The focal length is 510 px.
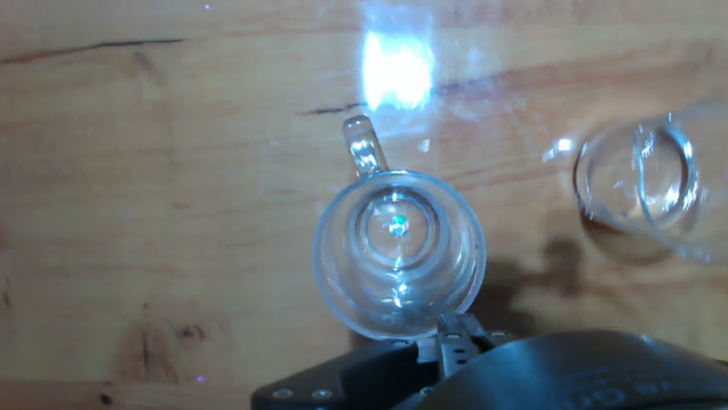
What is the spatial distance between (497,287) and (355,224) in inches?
4.74

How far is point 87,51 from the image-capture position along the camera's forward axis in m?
0.402

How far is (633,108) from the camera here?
1.244 ft

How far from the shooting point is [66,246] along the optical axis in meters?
0.418

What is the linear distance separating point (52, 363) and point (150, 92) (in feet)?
0.784

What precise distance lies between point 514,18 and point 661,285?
0.228 m

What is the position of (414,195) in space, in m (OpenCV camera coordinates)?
(0.033, -0.009, 0.389)

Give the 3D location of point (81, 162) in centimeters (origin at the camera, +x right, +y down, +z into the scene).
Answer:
(-23.1, -3.6, 41.1)

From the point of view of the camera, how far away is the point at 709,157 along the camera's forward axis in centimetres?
37.9

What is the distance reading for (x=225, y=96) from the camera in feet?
1.306

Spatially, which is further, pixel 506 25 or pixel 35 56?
pixel 35 56

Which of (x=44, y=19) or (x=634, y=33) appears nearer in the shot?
(x=634, y=33)

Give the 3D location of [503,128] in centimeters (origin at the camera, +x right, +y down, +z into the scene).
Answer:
(9.9, -5.9, 38.7)

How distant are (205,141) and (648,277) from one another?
35.6 centimetres

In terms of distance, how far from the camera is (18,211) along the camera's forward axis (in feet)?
1.372

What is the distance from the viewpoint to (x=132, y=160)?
0.408 metres

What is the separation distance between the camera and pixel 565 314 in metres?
0.398

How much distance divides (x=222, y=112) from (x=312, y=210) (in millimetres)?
103

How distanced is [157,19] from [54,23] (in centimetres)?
8.4

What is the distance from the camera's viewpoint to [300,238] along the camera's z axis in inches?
15.96
